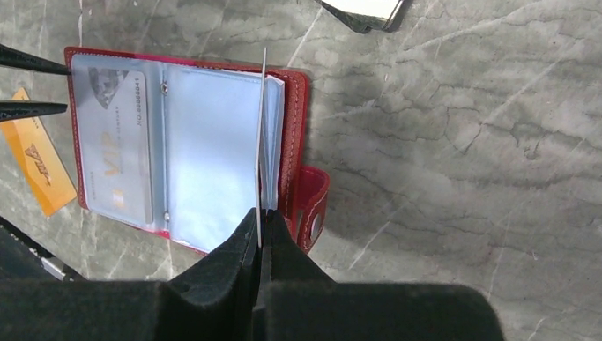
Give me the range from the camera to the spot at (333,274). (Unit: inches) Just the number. 7.2
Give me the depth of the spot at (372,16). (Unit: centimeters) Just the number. 13.7
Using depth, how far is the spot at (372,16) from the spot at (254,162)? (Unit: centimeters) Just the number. 8.1
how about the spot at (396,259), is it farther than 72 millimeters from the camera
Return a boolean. true
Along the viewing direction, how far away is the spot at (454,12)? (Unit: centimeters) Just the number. 13.2
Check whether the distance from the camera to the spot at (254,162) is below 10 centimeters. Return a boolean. false
